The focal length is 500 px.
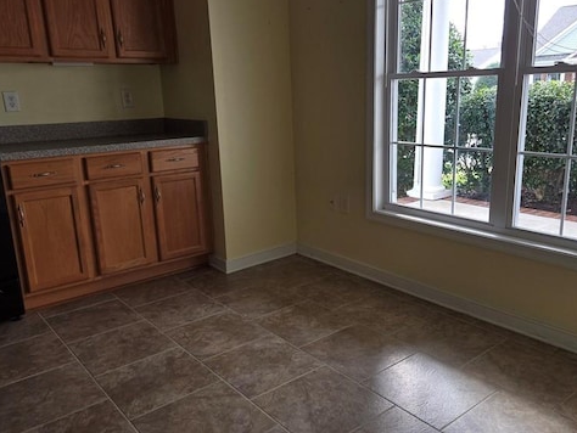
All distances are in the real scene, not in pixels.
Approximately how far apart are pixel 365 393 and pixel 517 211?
3.86 feet

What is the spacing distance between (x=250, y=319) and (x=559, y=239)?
1.59m

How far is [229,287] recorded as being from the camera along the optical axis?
319 centimetres

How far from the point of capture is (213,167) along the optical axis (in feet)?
10.9

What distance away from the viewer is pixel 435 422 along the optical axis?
182 cm

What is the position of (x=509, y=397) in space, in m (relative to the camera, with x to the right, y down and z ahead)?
(0.87, 0.71, 1.93)

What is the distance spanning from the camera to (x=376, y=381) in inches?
82.6

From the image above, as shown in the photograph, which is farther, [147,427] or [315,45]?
[315,45]

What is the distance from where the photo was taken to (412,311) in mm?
2722

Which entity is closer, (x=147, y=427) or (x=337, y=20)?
(x=147, y=427)

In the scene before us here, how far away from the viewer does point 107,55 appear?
10.6 ft

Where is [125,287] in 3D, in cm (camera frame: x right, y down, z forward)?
(-102, 45, 325)

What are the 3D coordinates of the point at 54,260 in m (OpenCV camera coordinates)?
(-1.31, 0.25, 2.91)

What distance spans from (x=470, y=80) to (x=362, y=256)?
4.24ft

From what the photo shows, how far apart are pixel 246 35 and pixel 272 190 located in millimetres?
1031

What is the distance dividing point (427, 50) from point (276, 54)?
1101mm

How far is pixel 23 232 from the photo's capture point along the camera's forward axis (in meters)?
2.78

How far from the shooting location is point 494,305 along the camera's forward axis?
2.53 metres

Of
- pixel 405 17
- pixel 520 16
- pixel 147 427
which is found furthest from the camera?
pixel 405 17

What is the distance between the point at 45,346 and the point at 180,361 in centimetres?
72

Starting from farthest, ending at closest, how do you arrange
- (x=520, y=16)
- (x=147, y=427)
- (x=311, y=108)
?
(x=311, y=108) → (x=520, y=16) → (x=147, y=427)

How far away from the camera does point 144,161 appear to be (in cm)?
312

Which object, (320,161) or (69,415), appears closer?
(69,415)
